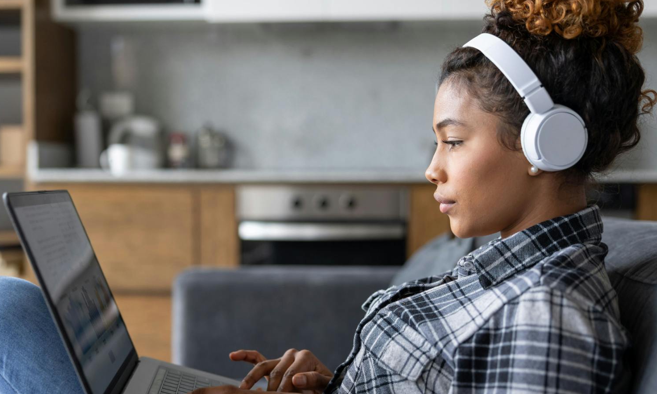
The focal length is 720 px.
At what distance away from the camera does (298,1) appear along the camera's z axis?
2862 millimetres

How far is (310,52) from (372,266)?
1112 millimetres

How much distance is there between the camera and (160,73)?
333 cm

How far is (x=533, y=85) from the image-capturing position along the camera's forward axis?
82 centimetres

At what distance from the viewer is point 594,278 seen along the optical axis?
77 cm

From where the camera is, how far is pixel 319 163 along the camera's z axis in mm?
3337

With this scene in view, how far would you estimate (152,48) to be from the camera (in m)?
3.32

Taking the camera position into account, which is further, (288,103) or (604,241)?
(288,103)

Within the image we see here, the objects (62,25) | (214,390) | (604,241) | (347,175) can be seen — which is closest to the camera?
(214,390)

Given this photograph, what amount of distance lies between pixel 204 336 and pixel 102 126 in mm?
1804

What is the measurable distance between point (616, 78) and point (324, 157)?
8.30 feet

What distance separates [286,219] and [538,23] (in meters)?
1.91

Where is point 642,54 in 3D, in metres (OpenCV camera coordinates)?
(1.39, -0.63, 3.24)

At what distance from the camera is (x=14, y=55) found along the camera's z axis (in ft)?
10.5

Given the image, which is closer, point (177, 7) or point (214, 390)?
point (214, 390)

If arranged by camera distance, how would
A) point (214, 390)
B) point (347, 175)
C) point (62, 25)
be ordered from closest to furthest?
1. point (214, 390)
2. point (347, 175)
3. point (62, 25)

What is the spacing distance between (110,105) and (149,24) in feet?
1.33

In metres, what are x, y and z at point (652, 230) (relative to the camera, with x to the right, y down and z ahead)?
(0.49, 0.05, 1.10)

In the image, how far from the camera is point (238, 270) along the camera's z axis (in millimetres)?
1832

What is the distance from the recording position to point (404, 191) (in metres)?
2.65

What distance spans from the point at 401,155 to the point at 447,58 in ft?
7.88

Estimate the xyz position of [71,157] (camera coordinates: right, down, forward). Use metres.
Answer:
(-1.14, -0.18, 3.16)
